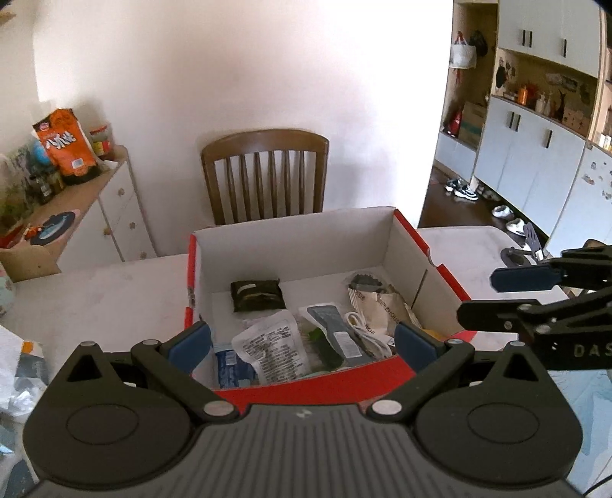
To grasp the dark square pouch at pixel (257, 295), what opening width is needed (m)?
0.040m
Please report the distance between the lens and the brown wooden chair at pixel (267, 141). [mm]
938mm
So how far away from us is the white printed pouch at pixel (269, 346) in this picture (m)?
0.269m
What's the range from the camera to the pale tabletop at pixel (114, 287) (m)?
0.394m
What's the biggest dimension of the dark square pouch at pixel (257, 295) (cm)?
6.6cm
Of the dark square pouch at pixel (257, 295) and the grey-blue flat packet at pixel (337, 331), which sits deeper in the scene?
the dark square pouch
